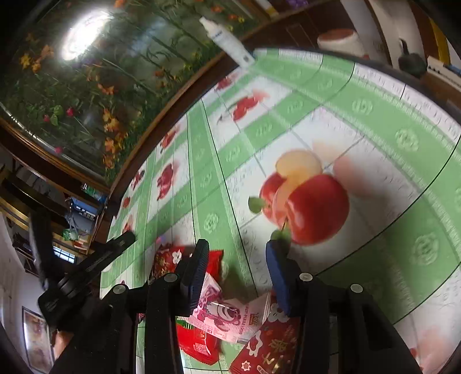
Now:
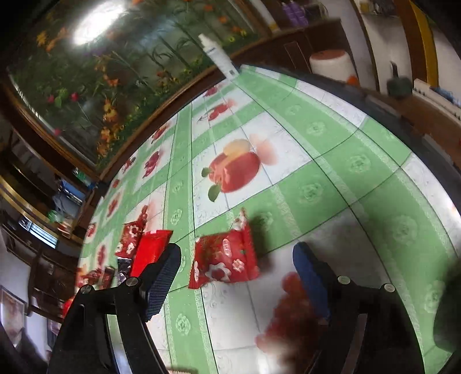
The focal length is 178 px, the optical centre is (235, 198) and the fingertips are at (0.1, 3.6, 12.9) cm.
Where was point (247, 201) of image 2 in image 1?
[343, 263]
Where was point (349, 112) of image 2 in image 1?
[443, 119]
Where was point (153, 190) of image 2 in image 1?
[174, 221]
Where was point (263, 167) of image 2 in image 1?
[354, 202]
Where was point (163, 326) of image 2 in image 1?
out of view
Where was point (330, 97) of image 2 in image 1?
[412, 93]
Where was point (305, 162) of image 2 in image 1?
[415, 198]
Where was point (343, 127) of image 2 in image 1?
[440, 141]
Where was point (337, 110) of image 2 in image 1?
[427, 113]
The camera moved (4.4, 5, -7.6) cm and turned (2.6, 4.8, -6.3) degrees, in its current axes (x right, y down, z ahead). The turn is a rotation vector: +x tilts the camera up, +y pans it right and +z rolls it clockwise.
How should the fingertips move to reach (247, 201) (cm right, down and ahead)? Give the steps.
Match in image 1: (343, 263)
Lens distortion: too large to triangulate
Depth ≈ 17.3 cm
Right of the camera = (x - centre x) * depth / focal length = (247 - 235) * 17.3 / 178 = 1.2 cm
Down from the camera = (y - centre y) * depth / focal length = (201 - 198) * 17.3 / 178 = 0.3 cm
From the fingertips = (right, down, depth) - fingertips = (1.2, 0.3, 17.3) - (0.1, 3.6, 12.9) = (1.1, -3.3, 4.4) cm
Between the fingers? no
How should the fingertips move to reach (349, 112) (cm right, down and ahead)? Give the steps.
Match in image 1: (443, 119)
Lens distortion: too large to triangulate
Depth ≈ 14.3 cm
Right of the camera ≈ 12.1 cm
Down from the camera ≈ -9.1 cm
From the fingertips = (right, down, depth) - fingertips = (12.1, -9.1, 14.3) - (0.1, 3.6, 12.9) = (12.0, -12.7, 1.4) cm
Between the fingers? no
